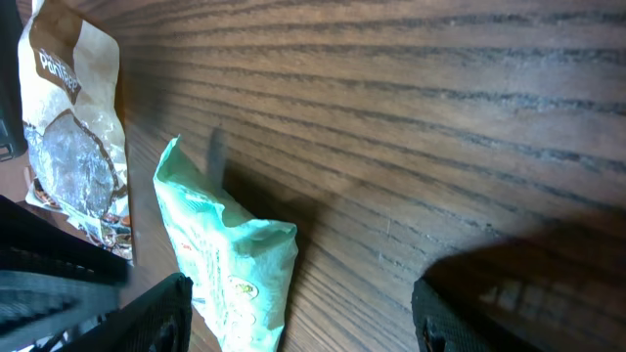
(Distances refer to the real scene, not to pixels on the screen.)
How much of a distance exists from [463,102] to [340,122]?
0.037m

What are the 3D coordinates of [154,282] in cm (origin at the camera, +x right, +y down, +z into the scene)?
(-14.7, 10.1, 29.7)

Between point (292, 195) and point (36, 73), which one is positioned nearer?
point (292, 195)

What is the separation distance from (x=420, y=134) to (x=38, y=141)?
34.0cm

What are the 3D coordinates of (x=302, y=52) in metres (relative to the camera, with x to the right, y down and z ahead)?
(-0.002, -0.039, 0.102)

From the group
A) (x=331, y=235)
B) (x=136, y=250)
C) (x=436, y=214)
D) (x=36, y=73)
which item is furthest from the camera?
(x=136, y=250)

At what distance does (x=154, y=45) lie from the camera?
0.549 ft

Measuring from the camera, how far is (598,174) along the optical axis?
0.061m

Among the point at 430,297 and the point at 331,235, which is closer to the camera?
the point at 430,297

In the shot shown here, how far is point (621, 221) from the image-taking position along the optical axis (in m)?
0.061

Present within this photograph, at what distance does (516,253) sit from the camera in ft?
0.247

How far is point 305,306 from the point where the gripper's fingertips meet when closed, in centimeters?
5.2

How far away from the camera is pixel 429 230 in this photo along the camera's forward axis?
0.293ft

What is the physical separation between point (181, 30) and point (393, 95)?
0.112 meters

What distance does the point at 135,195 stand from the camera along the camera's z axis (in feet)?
0.855

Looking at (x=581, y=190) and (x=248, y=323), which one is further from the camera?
(x=248, y=323)

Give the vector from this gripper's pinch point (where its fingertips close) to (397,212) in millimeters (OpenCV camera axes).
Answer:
(26, -23, 0)

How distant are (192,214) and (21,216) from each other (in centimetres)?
8.3

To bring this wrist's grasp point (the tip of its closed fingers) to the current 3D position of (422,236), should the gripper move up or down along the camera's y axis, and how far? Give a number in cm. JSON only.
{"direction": "up", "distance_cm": 1.7}

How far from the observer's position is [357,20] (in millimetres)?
86

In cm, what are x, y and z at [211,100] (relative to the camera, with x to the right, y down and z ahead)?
(-4.5, -3.4, 14.5)

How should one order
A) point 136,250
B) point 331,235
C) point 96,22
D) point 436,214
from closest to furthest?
point 436,214, point 331,235, point 96,22, point 136,250

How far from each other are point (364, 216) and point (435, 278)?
2.8 centimetres

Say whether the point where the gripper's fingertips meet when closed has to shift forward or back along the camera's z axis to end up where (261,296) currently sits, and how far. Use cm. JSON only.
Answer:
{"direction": "forward", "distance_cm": 2.7}

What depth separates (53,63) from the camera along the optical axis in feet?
0.786

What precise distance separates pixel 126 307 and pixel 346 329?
0.285ft

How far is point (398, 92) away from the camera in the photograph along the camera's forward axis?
84 mm
